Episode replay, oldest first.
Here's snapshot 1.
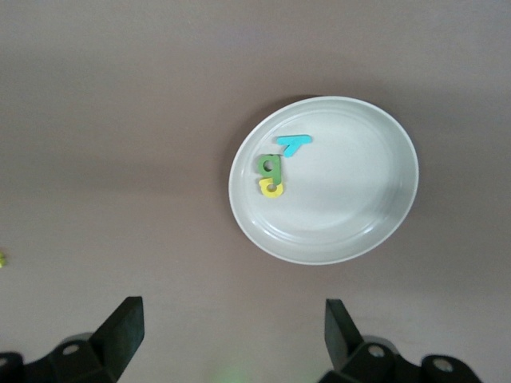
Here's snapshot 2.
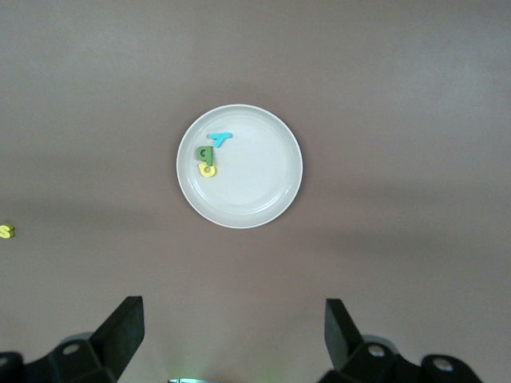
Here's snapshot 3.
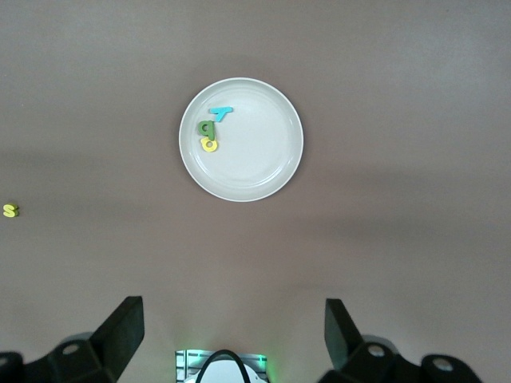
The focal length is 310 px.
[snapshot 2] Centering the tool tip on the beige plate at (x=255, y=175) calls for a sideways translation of 12 millimeters to the right.
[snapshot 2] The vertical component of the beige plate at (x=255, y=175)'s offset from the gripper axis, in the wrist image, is 48 millimeters up.
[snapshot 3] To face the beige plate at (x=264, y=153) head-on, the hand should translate 25 millimeters to the right and 85 millimeters up.
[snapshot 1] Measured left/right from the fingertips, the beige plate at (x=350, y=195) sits 119 millimeters to the right.
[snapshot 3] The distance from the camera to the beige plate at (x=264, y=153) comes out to 516 millimeters.
